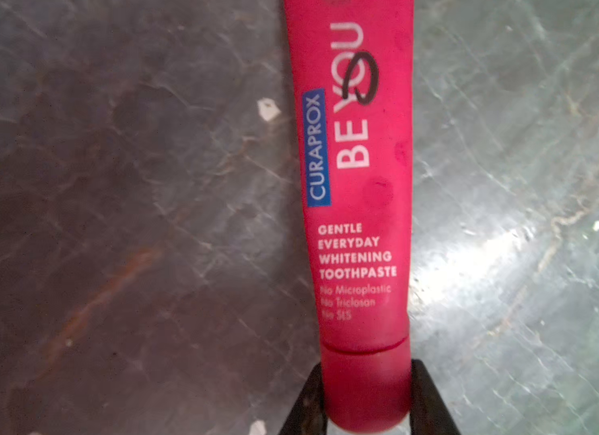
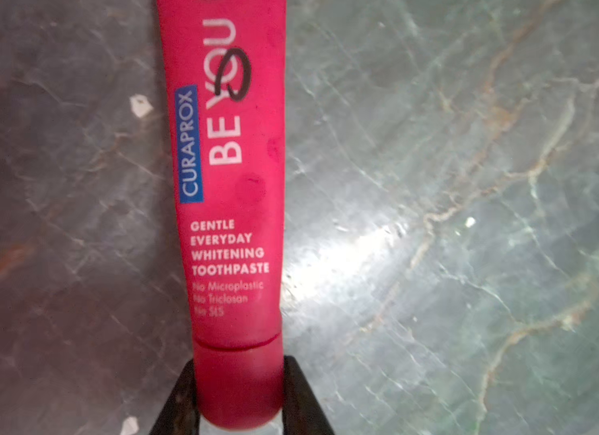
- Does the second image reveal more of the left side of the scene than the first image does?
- No
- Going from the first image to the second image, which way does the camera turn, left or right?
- Right
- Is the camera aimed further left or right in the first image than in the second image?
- Left
